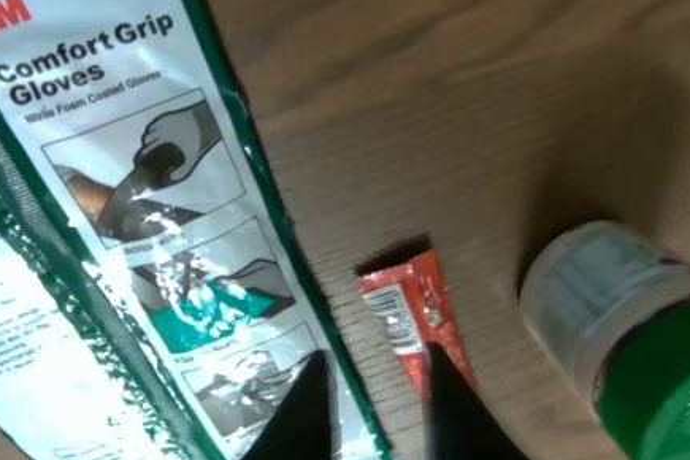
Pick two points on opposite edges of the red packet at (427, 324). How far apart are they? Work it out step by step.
Real size ≈ 2.9 cm
Edge pixels: (387, 337), (453, 317)
Apparent size = sqrt((453 - 387)^2 + (337 - 317)^2) = 69 px
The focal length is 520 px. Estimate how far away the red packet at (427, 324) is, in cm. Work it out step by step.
Depth = focal length * real size / apparent size = 520 * 2.9 / 69 = 21.9 cm
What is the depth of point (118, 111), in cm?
15.1
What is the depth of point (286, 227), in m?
0.189
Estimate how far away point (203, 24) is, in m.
0.155
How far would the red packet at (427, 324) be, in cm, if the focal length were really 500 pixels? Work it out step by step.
Depth = focal length * real size / apparent size = 500 * 2.9 / 69 = 21.0 cm
